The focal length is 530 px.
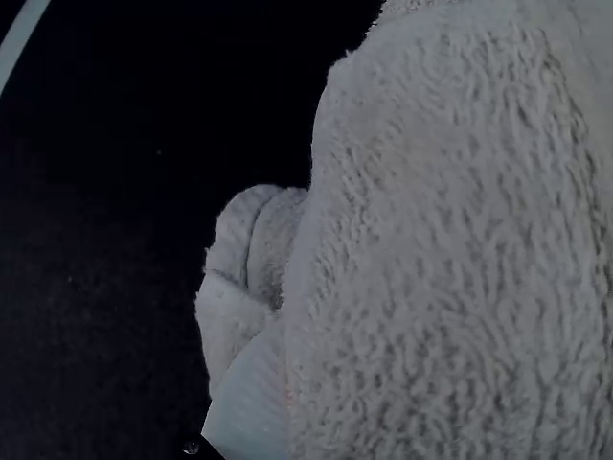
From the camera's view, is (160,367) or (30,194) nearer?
(160,367)

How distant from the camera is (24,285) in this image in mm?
285

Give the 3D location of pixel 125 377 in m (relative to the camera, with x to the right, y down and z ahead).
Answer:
(-0.084, 0.061, 0.216)

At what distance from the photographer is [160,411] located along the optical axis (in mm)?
202

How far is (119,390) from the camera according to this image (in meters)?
0.217

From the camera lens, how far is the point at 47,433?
24.0 centimetres

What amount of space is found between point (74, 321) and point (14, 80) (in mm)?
304

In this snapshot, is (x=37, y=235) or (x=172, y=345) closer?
(x=172, y=345)

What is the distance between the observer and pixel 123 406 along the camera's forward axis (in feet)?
0.699

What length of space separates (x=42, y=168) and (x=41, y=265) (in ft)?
0.246

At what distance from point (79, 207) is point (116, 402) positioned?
0.115 metres

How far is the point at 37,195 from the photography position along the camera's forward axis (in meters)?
0.305

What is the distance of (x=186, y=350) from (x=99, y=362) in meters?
0.059

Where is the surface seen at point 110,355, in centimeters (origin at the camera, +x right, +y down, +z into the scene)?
(-9.5, 5.4, 22.5)

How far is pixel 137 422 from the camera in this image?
0.678ft

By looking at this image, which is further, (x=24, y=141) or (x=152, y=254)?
(x=24, y=141)

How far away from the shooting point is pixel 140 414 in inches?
8.14

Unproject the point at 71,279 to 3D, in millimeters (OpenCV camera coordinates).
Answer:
(-130, 21, 257)

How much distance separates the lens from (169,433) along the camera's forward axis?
0.196 metres
